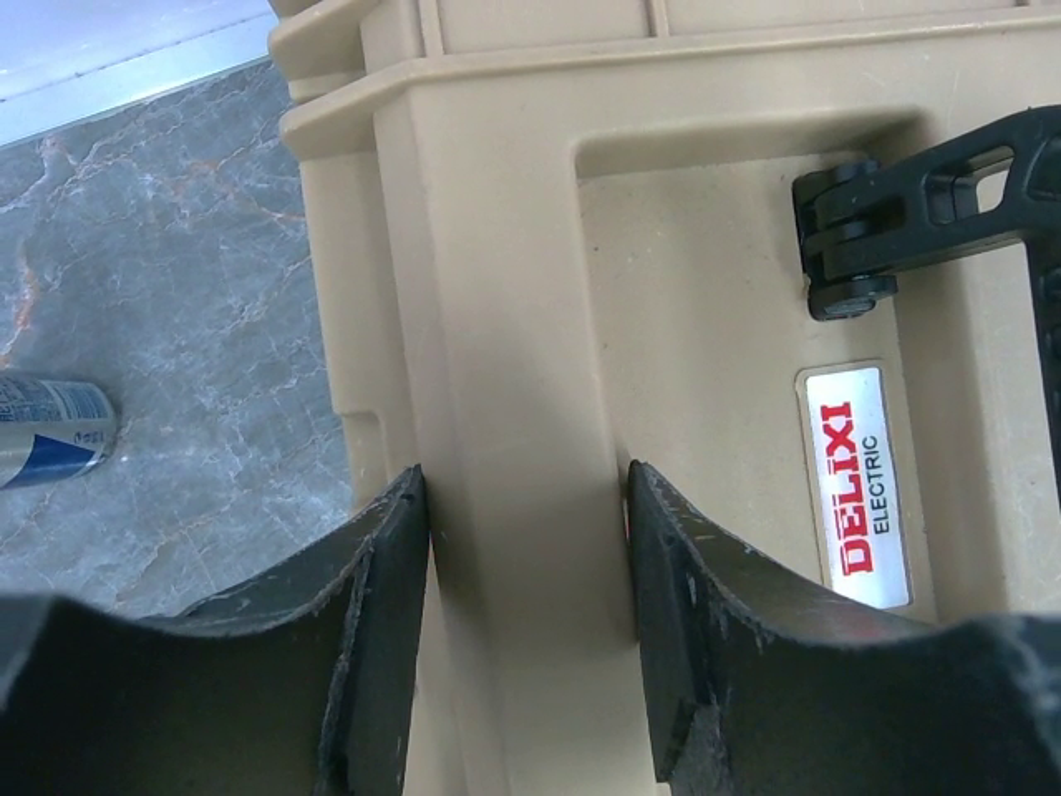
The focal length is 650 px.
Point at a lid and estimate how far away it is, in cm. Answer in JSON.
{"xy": [498, 249], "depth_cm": 13.6}
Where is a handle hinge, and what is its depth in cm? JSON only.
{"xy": [929, 183], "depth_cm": 13.4}
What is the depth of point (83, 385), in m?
0.313
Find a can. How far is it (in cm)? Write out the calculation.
Pixel: (48, 430)
Endpoints: (58, 380), (58, 478)
Apparent span = 478 - 380 = 98 px
True span: about 4.4 cm
Depth = focal length * true span / apparent span = 650 * 4.4 / 98 = 29.2 cm
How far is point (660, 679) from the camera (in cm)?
10.9
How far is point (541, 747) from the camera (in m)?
0.134
